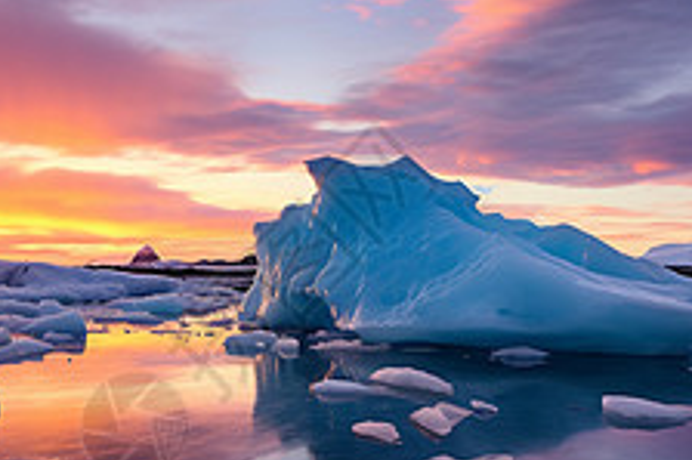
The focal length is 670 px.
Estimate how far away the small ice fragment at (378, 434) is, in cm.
506.4
